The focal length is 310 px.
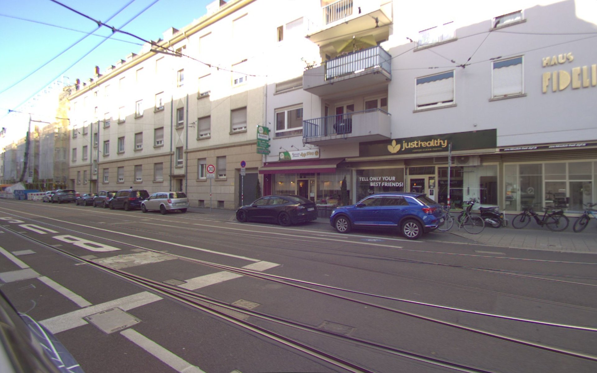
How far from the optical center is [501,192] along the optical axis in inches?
536

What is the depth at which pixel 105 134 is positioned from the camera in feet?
122

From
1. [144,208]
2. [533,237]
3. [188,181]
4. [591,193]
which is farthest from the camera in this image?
[188,181]

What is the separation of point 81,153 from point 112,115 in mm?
10590

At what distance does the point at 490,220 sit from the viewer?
12700 mm

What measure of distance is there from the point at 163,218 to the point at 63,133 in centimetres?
3909

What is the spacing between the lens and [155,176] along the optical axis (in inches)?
1166

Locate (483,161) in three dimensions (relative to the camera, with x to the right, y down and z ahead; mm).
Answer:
(8188, -992, 13388)

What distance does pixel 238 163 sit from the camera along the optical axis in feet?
71.8

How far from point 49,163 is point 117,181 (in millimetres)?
19503

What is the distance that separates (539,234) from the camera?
10545 millimetres

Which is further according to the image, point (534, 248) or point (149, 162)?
point (149, 162)

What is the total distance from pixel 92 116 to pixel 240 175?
32.1m

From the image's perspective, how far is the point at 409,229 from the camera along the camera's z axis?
1051 centimetres

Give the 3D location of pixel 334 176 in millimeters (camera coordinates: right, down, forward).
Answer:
(2319, -486, 17818)

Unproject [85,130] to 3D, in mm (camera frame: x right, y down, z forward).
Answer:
(-28307, -7308, 42192)

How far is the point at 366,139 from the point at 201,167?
15.0 m

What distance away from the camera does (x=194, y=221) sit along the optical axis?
1624cm

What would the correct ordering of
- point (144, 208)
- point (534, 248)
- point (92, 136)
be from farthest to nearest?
point (92, 136), point (144, 208), point (534, 248)

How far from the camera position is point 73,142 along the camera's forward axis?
44345mm

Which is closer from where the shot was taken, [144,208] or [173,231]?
[173,231]

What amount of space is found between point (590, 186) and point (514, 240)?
199 inches

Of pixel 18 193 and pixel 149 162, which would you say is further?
pixel 18 193
